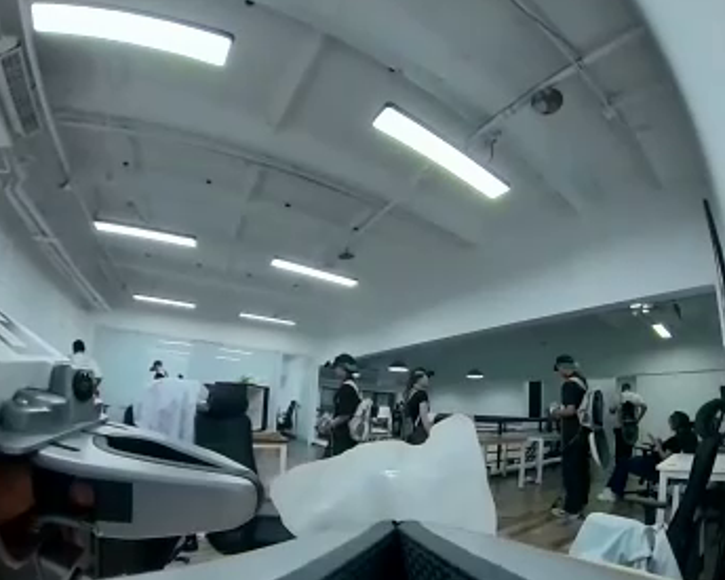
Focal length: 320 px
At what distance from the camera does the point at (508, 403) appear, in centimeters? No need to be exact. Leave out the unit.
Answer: 482
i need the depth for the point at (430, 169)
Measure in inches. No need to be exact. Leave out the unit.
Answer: 124
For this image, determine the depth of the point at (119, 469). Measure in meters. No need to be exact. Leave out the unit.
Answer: 0.11
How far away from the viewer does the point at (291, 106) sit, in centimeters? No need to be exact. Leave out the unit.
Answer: 262
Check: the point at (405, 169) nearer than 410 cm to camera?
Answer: yes
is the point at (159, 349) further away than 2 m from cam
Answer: yes
